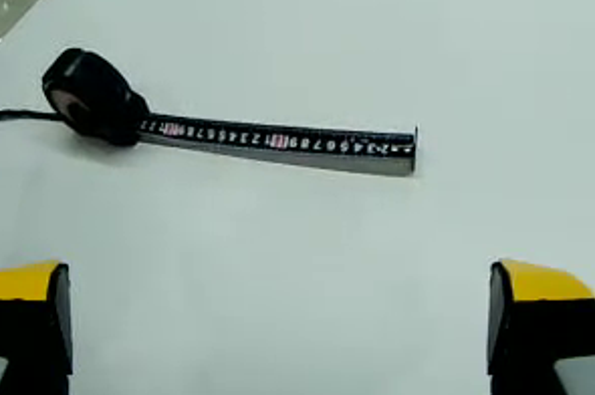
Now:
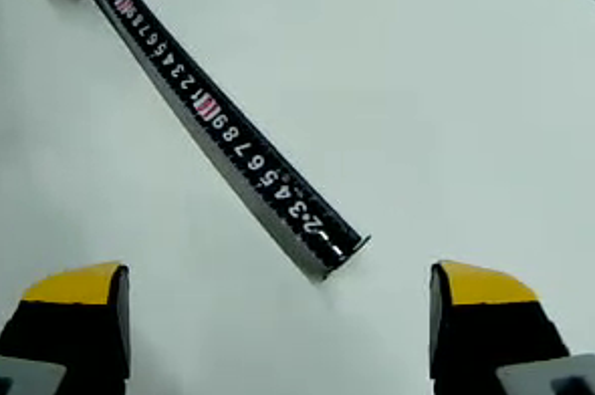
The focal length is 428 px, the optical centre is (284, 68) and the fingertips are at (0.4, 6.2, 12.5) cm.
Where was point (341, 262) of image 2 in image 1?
[414, 156]
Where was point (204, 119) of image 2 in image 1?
[284, 147]
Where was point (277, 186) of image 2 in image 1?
[352, 146]
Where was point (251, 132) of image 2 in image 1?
[315, 133]
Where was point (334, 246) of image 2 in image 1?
[403, 148]
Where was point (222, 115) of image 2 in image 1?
[292, 138]
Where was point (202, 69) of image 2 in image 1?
[259, 124]
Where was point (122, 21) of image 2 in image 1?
[179, 139]
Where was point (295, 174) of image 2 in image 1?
[356, 133]
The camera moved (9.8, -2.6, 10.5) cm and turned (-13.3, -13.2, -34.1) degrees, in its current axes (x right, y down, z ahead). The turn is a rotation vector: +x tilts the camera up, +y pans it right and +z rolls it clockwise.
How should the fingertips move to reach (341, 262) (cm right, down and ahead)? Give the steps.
In image 1: (414, 156)
Lens distortion: large, but it mostly cancels out here
Corrected for the turn = (414, 156) rotated by (13.3, 13.2, 34.1) degrees = (469, 153)
Parallax in x = 469 - 341 = 128 px
Pixels from centre = 469 - 284 = 185 px
Depth = (focal length * move right - pixels from centre * move ahead) / parallax = (428 * 9.8 - 185 * 10.5) / 128 = (4194.4 - 1942.5) / 128 = 2251.9 / 128 = 17.6 cm
Right of the camera ≈ 2.6 cm
Down from the camera ≈ 8.7 cm
Offset = (right, down, depth) - fingertips = (2.6, 8.7, 17.6) - (0.4, 6.2, 12.5) = (2.2, 2.5, 5.1) cm
Between the fingers? no
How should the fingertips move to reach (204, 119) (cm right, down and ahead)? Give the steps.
In image 1: (284, 147)
Lens distortion: small
Corrected for the turn = (284, 147) rotated by (13.3, 13.2, 34.1) degrees = (362, 68)
Parallax in x = 362 - 204 = 158 px
Pixels from centre = 362 - 284 = 78 px
Depth = (focal length * move right - pixels from centre * move ahead) / parallax = (428 * 9.8 - 78 * 10.5) / 158 = (4194.4 - 819) / 158 = 3375.4 / 158 = 21.4 cm
Right of the camera = (x - centre x) * depth / focal length = (204 - 284) * 21.4 / 428 = -4.0 cm
Down from the camera = (y - centre y) * depth / focal length = (119 - 68) * 21.4 / 428 = 2.5 cm
Offset = (right, down, depth) - fingertips = (-4.0, 2.5, 21.4) - (0.4, 6.2, 12.5) = (-4.4, -3.7, 8.9) cm
Between the fingers? no
